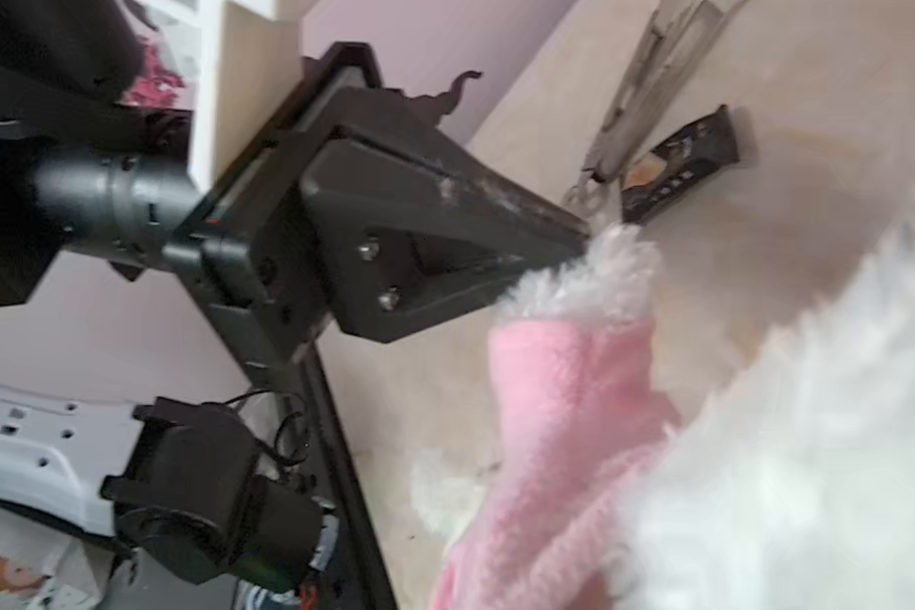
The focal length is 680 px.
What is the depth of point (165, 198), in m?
0.221
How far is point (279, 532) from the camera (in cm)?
44.6
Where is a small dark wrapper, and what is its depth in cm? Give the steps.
Position in the image: (703, 147)
Edges: (621, 202), (733, 129)
Size in the image = √((733 − 621)² + (202 − 129)²) = 134 px
Actual size ≈ 7.7 cm
Distance from the camera = focal length × actual size ÷ size in the image = 680 × 7.7 ÷ 134 = 39.1 cm
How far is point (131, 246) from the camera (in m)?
0.235
